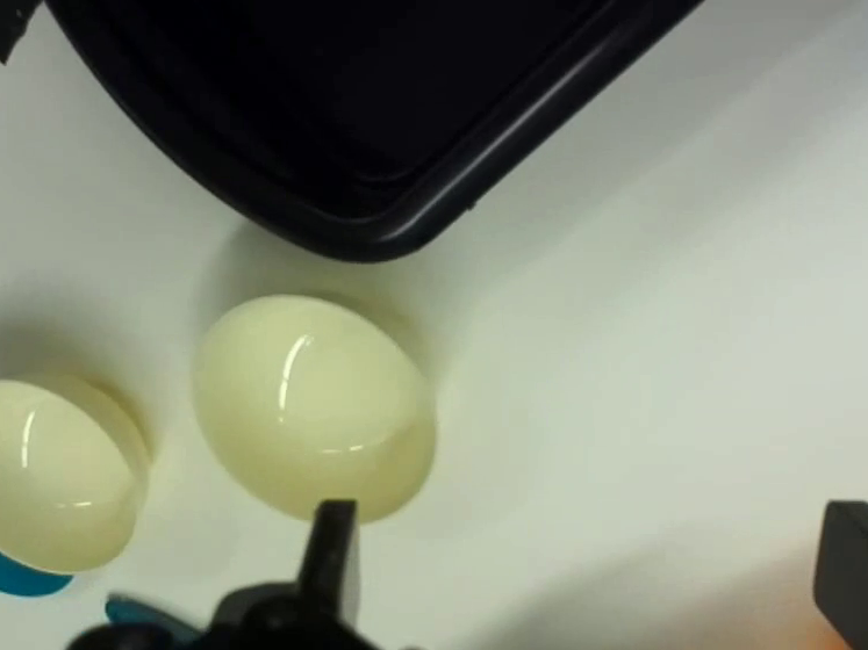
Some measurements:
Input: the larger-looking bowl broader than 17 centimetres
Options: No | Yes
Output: No
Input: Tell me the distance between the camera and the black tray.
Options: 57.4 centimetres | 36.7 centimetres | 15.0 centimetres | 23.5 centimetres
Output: 23.5 centimetres
